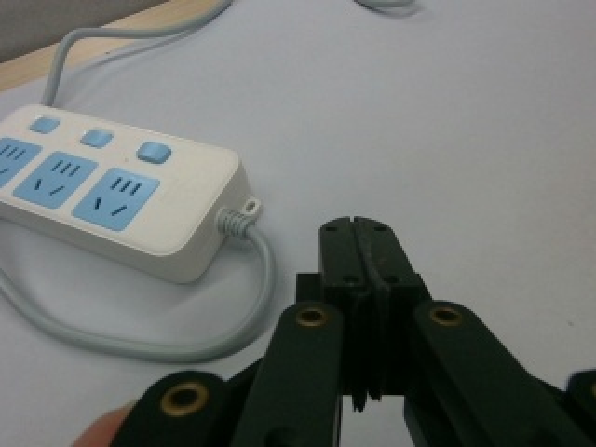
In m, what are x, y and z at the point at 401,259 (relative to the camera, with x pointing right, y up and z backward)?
(0.023, -0.008, -0.090)

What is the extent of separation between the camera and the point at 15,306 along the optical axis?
0.690 feet

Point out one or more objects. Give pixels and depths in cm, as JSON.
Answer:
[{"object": "strip", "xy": [94, 187], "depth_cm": 21.5}]

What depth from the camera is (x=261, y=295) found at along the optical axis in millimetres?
193

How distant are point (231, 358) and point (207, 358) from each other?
11 millimetres

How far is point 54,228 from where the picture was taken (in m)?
0.216

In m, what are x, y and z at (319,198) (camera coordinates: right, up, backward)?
(0.013, 0.014, -0.232)

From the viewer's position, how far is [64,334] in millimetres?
200

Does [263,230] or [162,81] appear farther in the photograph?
[162,81]

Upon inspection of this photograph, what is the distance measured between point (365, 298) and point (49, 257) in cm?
21.2

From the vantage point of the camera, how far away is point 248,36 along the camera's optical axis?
34.1 centimetres

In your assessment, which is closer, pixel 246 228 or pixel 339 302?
pixel 339 302

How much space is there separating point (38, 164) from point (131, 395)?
0.138 m

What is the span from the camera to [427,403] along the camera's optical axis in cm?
6.7

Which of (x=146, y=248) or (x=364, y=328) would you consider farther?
(x=146, y=248)

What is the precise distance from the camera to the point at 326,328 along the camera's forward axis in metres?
0.069

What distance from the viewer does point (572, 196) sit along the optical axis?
0.213 m

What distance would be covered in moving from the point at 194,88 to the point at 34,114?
0.104m
